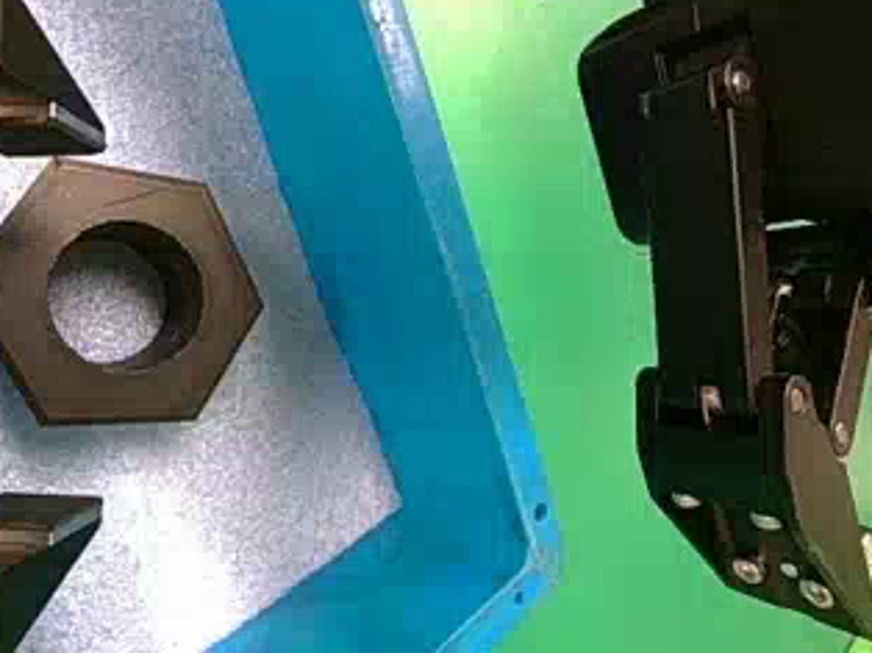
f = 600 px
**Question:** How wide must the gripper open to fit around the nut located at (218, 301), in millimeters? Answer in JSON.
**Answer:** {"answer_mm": 85}

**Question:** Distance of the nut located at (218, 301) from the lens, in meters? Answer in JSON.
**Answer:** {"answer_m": 0.220}

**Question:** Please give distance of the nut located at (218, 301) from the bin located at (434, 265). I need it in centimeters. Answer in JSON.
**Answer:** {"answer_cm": 8.3}

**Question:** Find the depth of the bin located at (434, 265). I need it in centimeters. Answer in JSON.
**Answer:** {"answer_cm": 23.5}

